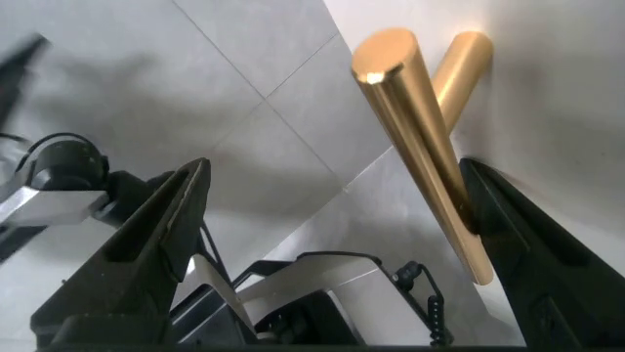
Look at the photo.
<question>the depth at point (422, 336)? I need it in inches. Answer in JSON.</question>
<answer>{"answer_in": 19.8}</answer>
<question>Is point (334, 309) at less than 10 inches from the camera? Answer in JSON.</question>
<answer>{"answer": false}</answer>
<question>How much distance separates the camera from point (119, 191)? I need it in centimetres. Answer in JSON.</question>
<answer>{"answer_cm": 47.7}</answer>
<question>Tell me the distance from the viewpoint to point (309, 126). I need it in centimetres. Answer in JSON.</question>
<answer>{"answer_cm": 76.5}</answer>
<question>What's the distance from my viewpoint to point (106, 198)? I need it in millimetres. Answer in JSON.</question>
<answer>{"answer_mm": 461}</answer>
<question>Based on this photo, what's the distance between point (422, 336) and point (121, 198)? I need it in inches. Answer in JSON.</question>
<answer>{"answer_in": 20.1}</answer>
